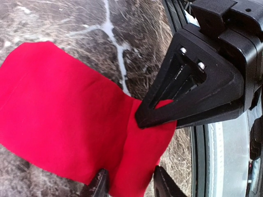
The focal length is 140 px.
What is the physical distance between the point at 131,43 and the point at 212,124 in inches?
7.26

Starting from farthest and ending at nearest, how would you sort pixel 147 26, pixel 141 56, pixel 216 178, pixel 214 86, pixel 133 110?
pixel 216 178 → pixel 147 26 → pixel 141 56 → pixel 133 110 → pixel 214 86

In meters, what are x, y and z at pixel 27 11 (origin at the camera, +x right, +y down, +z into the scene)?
(-0.087, -0.077, 0.084)

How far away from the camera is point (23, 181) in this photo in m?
0.063

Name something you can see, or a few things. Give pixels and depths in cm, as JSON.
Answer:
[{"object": "sock", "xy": [61, 114], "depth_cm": 8.5}]

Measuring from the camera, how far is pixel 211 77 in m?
0.068

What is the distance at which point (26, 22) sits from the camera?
83 millimetres

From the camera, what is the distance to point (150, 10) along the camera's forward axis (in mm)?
183

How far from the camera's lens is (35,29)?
8.7 centimetres

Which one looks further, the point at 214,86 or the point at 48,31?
the point at 48,31

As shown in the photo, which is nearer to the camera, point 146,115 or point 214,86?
point 214,86

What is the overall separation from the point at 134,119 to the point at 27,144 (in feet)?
0.268

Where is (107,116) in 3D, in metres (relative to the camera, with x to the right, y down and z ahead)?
(-0.015, 0.013, 0.105)

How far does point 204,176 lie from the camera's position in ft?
0.571

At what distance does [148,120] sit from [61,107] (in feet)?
0.201

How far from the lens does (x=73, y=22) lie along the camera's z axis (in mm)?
108

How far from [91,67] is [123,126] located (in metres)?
0.054

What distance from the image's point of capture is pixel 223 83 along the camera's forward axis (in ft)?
0.201
